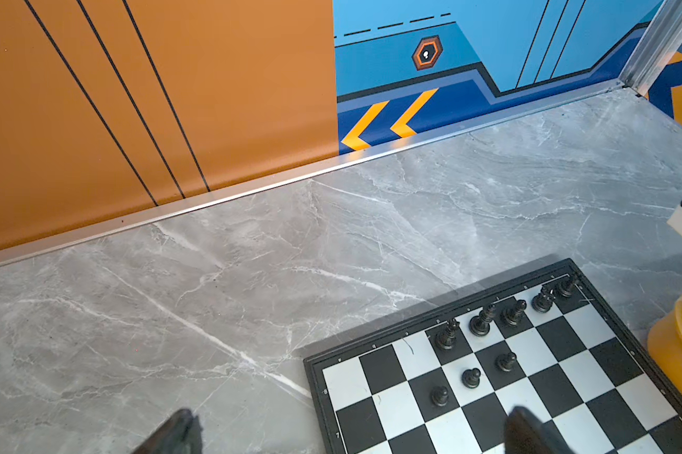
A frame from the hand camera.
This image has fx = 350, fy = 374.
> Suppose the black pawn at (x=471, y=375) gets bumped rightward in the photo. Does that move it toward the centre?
no
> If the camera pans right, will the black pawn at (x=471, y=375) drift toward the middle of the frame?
yes
